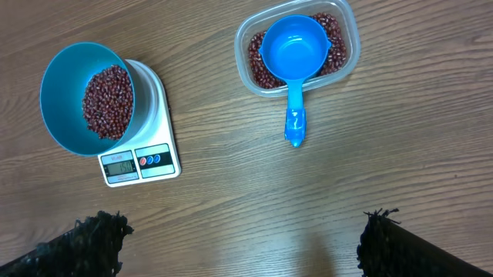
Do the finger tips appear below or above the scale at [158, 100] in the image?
below
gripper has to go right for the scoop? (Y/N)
Y
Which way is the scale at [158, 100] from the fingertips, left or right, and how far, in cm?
left 14.9 centimetres
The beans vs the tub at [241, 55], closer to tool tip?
the tub
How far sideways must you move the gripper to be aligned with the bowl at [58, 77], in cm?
left 29.8 centimetres
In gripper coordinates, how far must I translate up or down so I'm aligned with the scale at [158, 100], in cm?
down 4.8 centimetres
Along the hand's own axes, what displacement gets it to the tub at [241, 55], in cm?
left 0.6 centimetres; up 3.0 centimetres; forward 29.1 centimetres
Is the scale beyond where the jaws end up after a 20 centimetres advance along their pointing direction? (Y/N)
Y
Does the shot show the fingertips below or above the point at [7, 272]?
above
